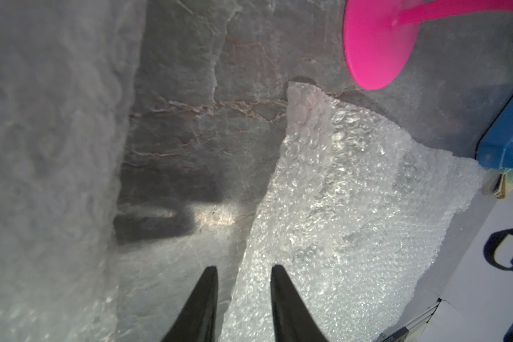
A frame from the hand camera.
- finger-to-bubble wrap at (x=365, y=197) gap: 0.136 m.
